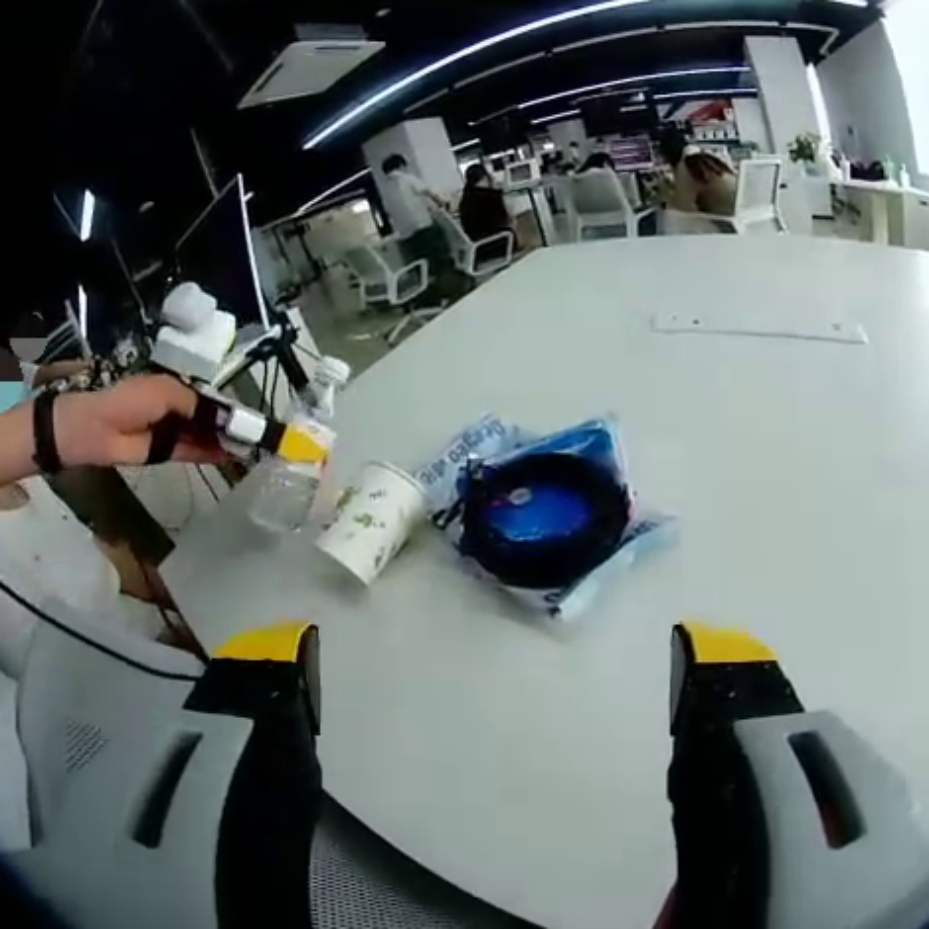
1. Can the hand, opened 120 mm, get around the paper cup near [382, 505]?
Yes.
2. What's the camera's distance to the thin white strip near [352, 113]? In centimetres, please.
Around 375.1 cm.
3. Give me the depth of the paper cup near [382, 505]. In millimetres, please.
That's 289 mm.
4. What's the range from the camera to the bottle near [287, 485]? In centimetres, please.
I'd estimate 32.6 cm.
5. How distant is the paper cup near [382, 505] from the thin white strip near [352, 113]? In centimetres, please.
Around 557.8 cm, point to point.
